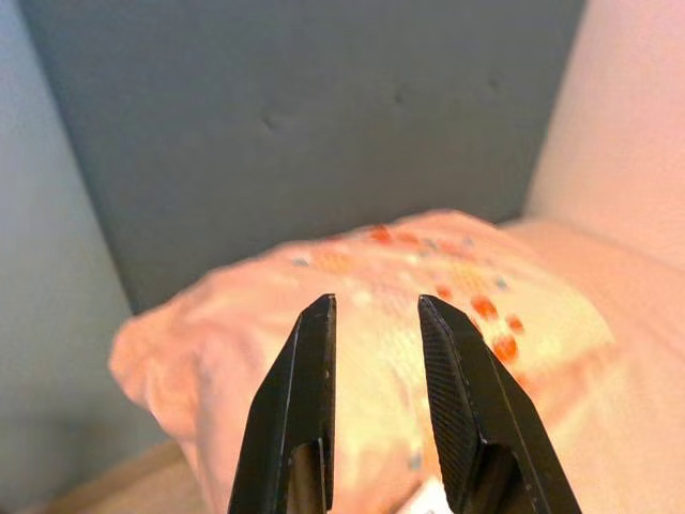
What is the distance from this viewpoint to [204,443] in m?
0.45

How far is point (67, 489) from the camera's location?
2.713 ft

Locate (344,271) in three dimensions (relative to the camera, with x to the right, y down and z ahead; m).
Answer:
(-0.001, 0.024, 0.574)

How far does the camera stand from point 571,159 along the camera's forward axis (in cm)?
92.0

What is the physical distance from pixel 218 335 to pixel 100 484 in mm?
610

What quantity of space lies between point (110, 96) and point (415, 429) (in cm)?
46.1

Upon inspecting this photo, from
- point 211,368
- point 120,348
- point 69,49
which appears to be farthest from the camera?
point 120,348

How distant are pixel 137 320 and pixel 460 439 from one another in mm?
592

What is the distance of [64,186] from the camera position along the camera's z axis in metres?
0.54

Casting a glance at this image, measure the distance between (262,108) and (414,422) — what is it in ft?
1.32

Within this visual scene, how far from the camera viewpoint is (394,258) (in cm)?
61.5

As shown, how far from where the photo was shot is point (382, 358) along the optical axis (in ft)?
1.57

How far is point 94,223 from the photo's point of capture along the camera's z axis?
1.900 ft

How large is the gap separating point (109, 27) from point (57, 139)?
17.2cm

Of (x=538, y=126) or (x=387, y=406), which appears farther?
(x=538, y=126)

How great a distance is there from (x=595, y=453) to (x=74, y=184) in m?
0.71

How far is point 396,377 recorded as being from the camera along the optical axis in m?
0.47

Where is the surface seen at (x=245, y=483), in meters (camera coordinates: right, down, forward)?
(-0.014, 0.033, 0.062)

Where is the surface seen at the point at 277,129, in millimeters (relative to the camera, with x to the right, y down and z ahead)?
(-86, -159, 561)

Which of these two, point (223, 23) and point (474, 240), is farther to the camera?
point (474, 240)

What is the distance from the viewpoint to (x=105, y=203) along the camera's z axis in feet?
1.61

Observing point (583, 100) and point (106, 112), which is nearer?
point (106, 112)

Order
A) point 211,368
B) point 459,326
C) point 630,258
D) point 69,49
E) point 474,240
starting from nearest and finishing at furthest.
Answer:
1. point 459,326
2. point 69,49
3. point 211,368
4. point 474,240
5. point 630,258
